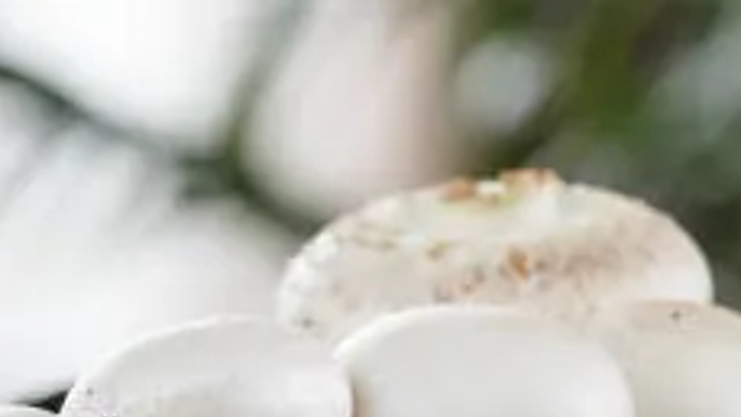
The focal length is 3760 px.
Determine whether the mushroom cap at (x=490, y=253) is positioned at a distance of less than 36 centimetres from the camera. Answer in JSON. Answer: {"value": false}
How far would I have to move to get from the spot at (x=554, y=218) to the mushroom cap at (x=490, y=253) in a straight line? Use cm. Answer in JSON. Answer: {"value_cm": 1.9}
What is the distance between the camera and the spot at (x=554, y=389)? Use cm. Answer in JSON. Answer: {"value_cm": 50.5}
